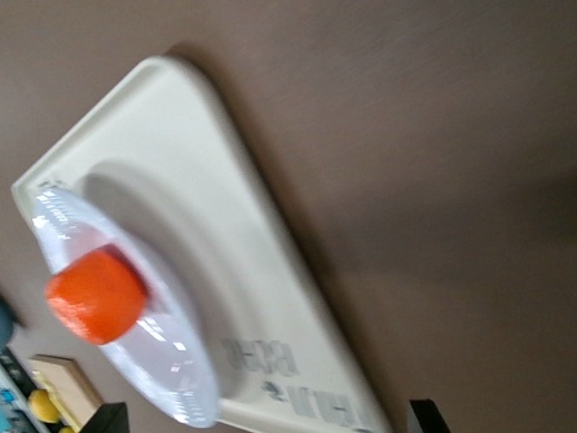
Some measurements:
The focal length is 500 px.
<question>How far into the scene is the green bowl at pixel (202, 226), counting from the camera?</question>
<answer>Not in this picture.</answer>
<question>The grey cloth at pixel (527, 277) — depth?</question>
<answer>No grey cloth visible.</answer>
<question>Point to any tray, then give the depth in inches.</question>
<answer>(236, 241), 11.5 inches</answer>
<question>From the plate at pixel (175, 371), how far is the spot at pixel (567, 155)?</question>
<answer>13.9 inches.</answer>
